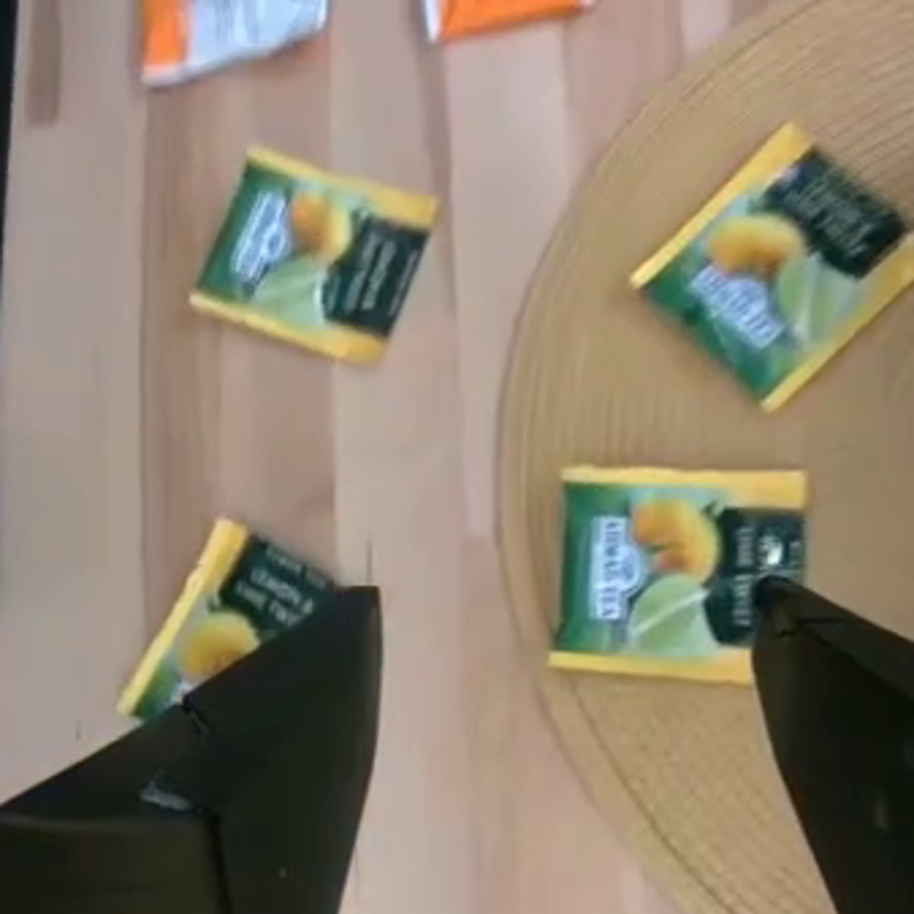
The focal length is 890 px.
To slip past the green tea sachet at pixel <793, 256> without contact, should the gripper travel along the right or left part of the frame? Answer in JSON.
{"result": "left"}
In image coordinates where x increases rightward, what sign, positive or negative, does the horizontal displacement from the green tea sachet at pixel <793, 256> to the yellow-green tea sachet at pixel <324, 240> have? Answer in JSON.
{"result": "negative"}
